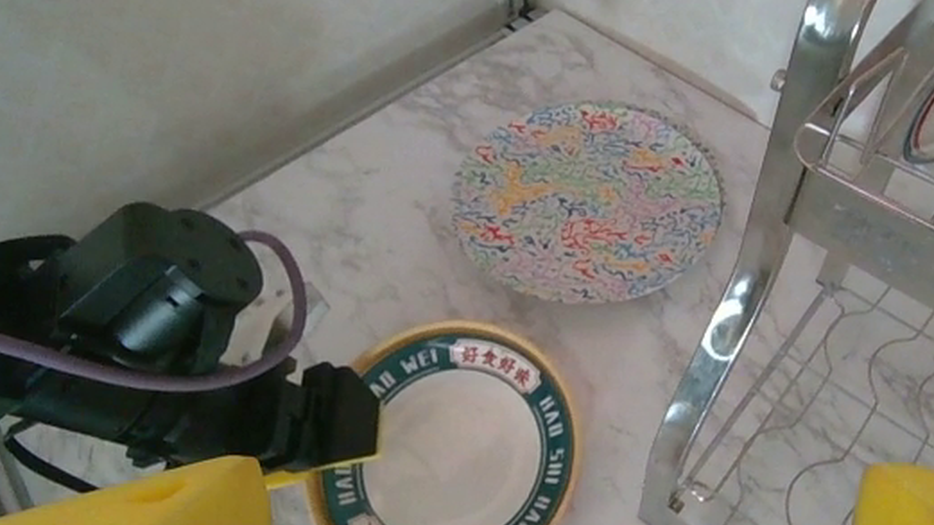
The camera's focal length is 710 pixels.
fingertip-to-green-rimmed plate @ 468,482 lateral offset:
7 cm left
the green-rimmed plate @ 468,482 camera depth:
51 cm
